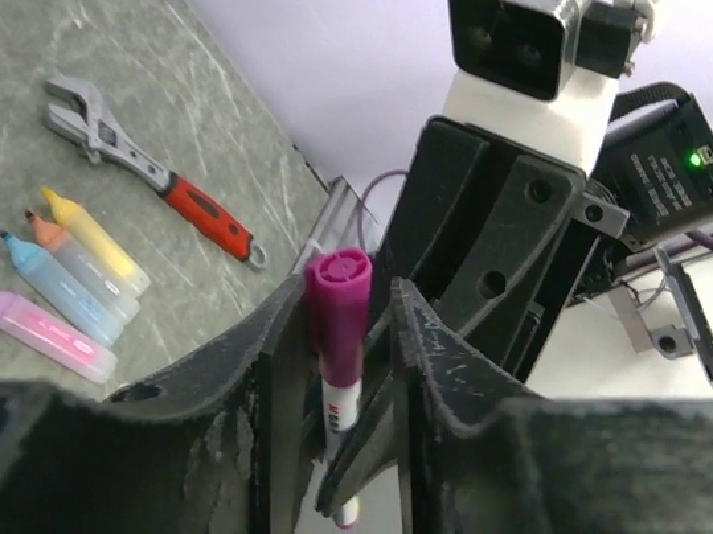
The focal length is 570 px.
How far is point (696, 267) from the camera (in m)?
0.895
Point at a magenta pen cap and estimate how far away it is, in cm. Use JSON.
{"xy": [339, 272], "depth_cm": 12.2}
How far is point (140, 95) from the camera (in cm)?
54.7
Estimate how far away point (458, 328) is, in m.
0.175
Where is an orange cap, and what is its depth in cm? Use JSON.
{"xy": [50, 235], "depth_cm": 38.9}
